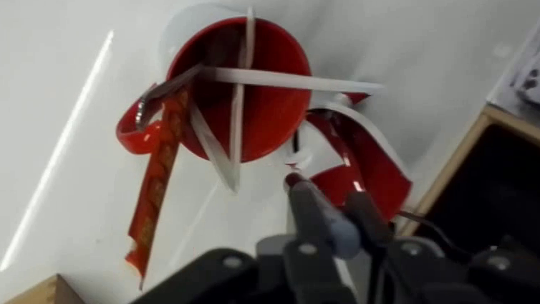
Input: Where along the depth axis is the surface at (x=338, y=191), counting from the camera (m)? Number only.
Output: 0.382
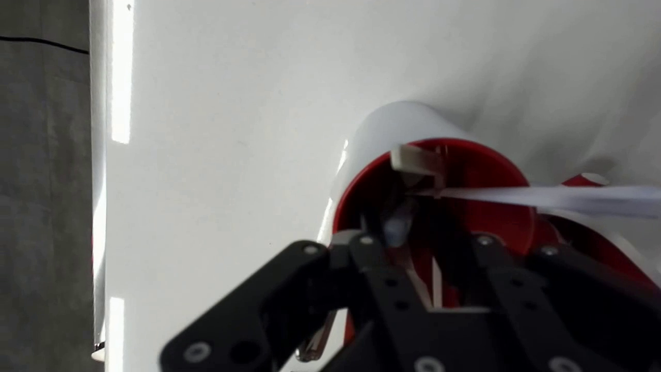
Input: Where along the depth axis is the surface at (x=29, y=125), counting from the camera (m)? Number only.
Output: 1.305
